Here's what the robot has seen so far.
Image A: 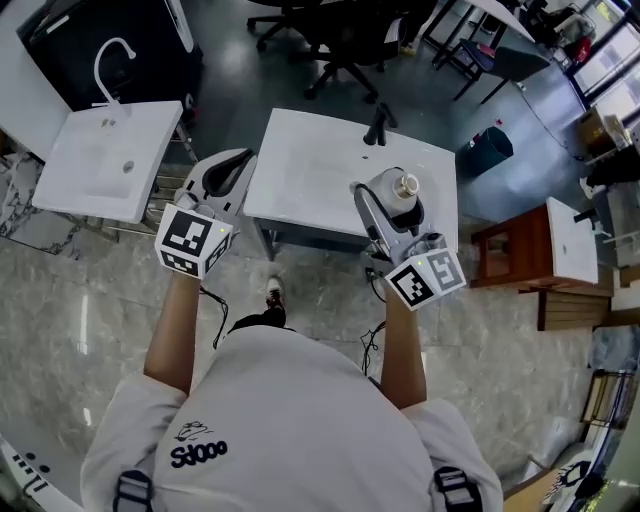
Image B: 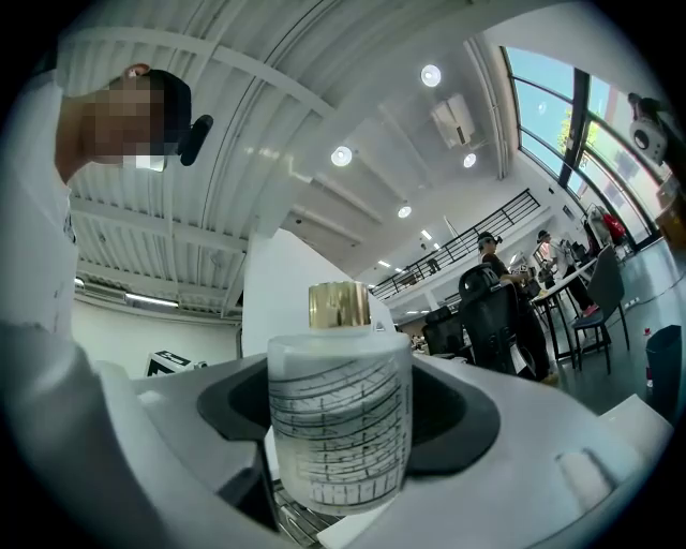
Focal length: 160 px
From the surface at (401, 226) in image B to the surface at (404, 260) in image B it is 1.56 meters.
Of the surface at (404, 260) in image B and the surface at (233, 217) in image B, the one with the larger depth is the surface at (404, 260) in image B.
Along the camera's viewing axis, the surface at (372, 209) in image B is 6.22 meters out.
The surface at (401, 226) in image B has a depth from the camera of 6.59 meters.
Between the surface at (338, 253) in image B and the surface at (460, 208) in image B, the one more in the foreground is the surface at (460, 208) in image B.
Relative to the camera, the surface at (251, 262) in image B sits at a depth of 1.52 meters.
